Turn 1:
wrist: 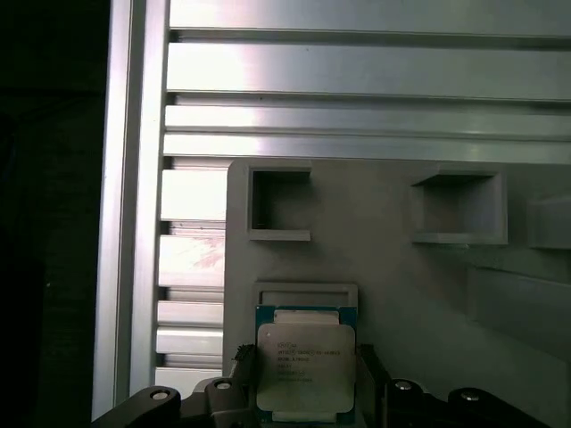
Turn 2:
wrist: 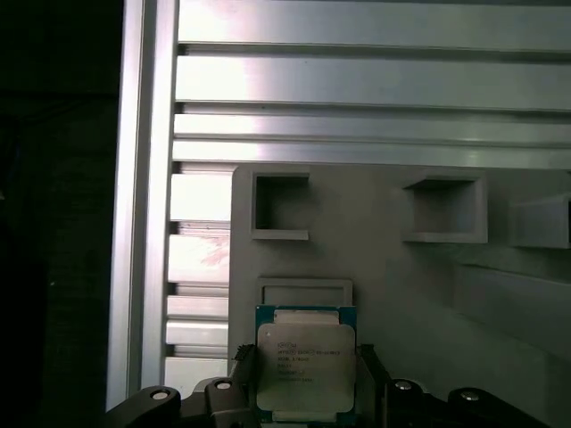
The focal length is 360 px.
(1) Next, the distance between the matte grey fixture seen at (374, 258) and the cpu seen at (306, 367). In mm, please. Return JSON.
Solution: {"estimate_mm": 93}
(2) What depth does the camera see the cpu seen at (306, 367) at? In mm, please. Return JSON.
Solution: {"estimate_mm": 150}
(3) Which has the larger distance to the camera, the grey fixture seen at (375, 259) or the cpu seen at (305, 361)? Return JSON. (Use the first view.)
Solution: {"estimate": "grey fixture"}
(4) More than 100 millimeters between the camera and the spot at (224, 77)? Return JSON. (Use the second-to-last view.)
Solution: {"estimate": true}
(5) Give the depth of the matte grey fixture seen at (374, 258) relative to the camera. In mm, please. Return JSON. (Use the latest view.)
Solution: {"estimate_mm": 221}
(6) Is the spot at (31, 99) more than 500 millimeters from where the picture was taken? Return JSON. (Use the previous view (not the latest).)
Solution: {"estimate": true}
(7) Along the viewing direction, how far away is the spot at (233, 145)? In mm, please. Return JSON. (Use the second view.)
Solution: {"estimate_mm": 233}
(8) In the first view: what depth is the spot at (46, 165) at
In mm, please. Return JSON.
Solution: {"estimate_mm": 1058}
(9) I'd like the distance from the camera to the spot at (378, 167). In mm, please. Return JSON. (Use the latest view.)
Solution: {"estimate_mm": 224}
